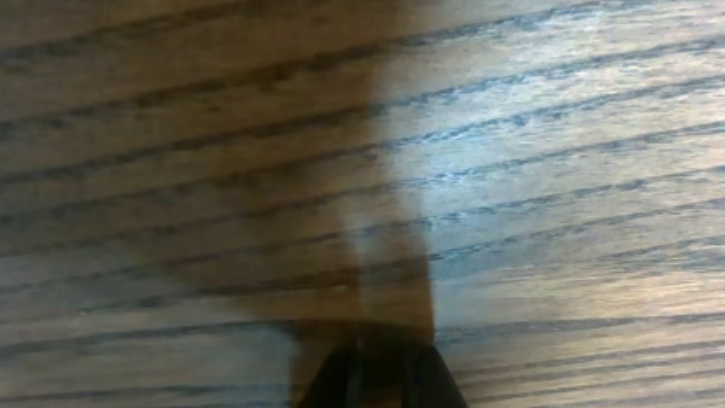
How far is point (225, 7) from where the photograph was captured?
0.06 m

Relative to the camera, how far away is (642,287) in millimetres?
93

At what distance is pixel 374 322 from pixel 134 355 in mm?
39

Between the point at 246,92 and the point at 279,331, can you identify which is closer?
the point at 246,92

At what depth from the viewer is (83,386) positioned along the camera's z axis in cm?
9.4

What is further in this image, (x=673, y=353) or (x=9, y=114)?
(x=673, y=353)

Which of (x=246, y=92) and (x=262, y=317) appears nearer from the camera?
(x=246, y=92)

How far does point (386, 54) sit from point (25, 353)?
72 millimetres

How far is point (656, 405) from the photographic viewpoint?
0.11m

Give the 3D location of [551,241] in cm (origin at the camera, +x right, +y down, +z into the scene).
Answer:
(2.9, 0.6, 8.5)

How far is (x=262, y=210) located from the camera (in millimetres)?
78

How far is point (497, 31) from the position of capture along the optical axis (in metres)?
0.07

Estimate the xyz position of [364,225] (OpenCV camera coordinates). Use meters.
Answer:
(0.000, 0.003, 0.081)

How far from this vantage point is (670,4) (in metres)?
0.07

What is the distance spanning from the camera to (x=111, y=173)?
7.3 cm

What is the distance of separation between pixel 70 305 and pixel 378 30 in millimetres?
60

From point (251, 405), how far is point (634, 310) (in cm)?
6.8

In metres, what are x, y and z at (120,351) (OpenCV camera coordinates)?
(-0.038, 0.023, 0.090)

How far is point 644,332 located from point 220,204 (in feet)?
0.25

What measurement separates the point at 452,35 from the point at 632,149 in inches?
1.25

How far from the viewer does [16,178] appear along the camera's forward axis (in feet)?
0.23
